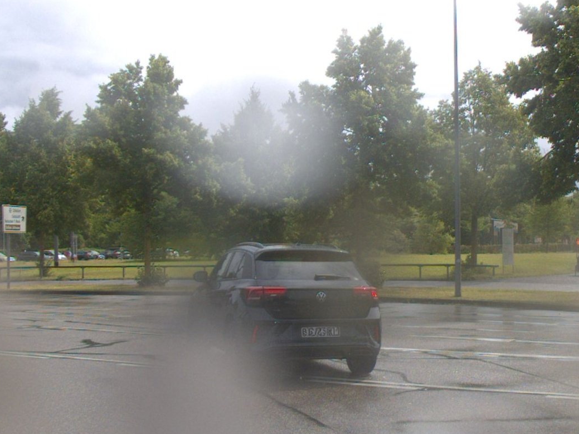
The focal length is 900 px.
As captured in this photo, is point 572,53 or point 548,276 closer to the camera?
point 572,53

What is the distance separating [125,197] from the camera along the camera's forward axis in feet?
132

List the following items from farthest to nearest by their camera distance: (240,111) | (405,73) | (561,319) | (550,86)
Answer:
1. (240,111)
2. (405,73)
3. (550,86)
4. (561,319)

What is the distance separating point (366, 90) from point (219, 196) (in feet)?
30.2

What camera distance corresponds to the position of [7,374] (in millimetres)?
11140

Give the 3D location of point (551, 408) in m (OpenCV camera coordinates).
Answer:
(2.47, 1.72, 8.28)

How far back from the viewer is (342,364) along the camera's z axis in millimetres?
11610

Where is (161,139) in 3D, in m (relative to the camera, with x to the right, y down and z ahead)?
(-5.16, -2.97, 37.09)

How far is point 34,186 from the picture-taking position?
162 ft

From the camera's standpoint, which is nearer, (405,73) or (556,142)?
(556,142)

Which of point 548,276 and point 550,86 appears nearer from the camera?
point 550,86

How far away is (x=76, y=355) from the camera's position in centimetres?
1345

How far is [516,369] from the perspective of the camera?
11.2 meters

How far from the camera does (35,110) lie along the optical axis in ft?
164

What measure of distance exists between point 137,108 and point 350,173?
11.7 m

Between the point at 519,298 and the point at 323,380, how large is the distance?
1849 centimetres

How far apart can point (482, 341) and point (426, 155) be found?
651 inches

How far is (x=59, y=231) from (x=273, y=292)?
42916 mm

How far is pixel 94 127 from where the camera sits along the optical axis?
36.0m

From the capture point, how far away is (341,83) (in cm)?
3146

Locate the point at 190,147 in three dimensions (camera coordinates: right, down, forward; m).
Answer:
(-4.17, -2.81, 38.63)

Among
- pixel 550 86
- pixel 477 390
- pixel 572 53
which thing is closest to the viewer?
pixel 477 390

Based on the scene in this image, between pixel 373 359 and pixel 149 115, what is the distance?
29.1 meters
